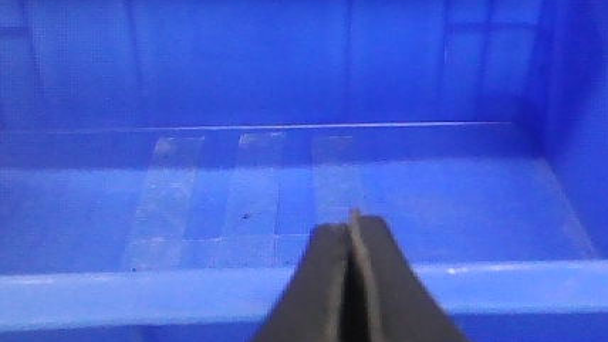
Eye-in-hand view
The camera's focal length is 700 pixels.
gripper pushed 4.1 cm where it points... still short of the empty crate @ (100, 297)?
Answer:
no
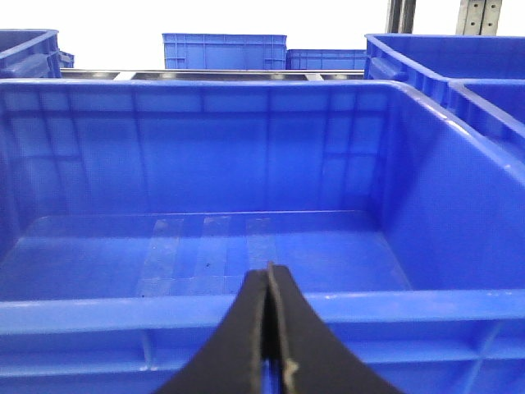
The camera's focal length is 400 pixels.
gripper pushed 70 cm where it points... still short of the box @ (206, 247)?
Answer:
no
